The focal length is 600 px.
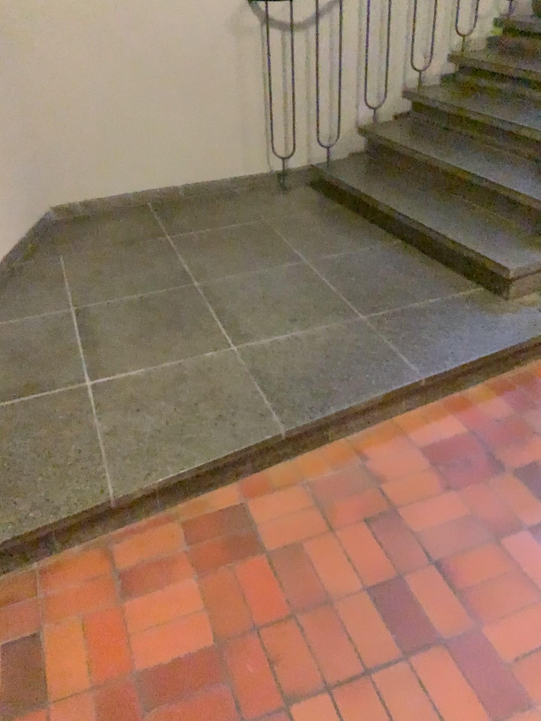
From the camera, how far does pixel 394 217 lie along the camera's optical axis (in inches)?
116

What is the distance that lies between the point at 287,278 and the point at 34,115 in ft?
5.34

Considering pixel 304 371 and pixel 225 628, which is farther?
pixel 304 371

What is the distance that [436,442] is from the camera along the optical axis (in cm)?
204

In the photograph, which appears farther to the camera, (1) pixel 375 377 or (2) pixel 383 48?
(2) pixel 383 48

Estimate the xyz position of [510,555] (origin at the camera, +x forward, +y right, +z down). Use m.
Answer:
(1.65, 0.66, 0.55)

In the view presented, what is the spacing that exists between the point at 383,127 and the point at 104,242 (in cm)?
174

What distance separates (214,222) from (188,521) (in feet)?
6.52

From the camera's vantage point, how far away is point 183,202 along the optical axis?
11.9 ft

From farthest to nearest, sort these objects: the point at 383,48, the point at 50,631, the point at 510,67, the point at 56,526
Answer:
the point at 383,48
the point at 510,67
the point at 56,526
the point at 50,631

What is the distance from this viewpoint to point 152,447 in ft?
6.10

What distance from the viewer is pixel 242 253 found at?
3.01m

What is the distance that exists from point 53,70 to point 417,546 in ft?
9.55

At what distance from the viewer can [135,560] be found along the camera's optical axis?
170 cm

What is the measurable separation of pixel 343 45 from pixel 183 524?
303 centimetres

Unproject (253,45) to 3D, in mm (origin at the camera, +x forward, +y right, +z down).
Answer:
(3408, -89, -1742)

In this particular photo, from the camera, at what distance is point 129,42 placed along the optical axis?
318 cm

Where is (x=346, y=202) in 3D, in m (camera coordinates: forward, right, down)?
(3.41, 0.44, -0.85)

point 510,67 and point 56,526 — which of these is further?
point 510,67

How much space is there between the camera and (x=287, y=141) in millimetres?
3762

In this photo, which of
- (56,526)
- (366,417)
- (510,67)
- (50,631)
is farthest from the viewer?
(510,67)

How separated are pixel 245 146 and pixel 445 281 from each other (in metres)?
1.69

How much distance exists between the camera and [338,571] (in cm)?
164
